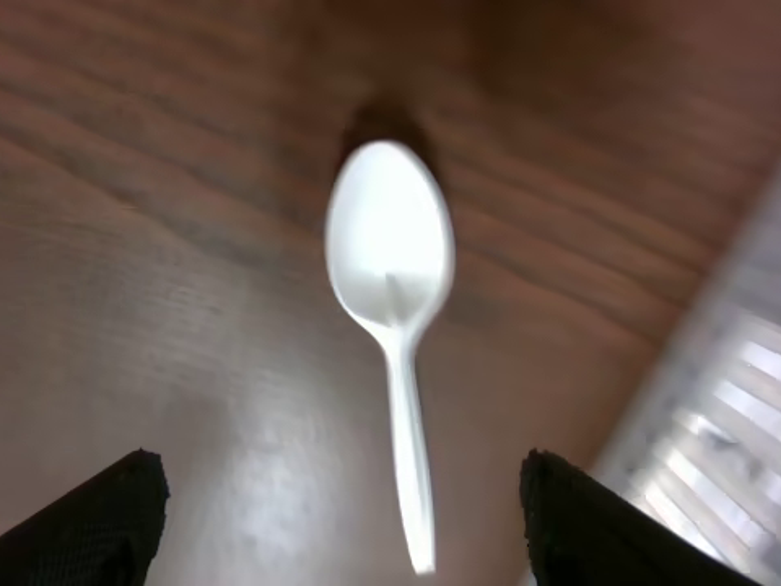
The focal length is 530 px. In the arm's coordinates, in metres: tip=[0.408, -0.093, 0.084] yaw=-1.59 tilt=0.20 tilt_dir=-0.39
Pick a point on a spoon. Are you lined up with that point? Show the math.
Spoon: pixel (394, 310)
Where the gripper would land: (316, 324)
Error right in the picture ≈ 0.025 m
Error up in the picture ≈ 0.006 m
Picture right, in the arm's axes = (cos(yaw), sin(yaw)) = (cos(-1.59), sin(-1.59)) = (-0.019, -1.000)
Picture up, in the arm's axes = (-sin(yaw), cos(yaw)) = (1.000, -0.019)
Move = error right × picture right + error up × picture up = 0.025 × (-0.019, -1.000) + 0.006 × (1.000, -0.019) = (0.006, -0.025) m
Target = tip + move = (0.408, -0.093) + (0.006, -0.025) = (0.414, -0.118) m
Distance to move = √(0.006² + (-0.025)²) = 0.026 m
Lined up (within 0.02 m)? 0.026 ≥ 0.02, so no
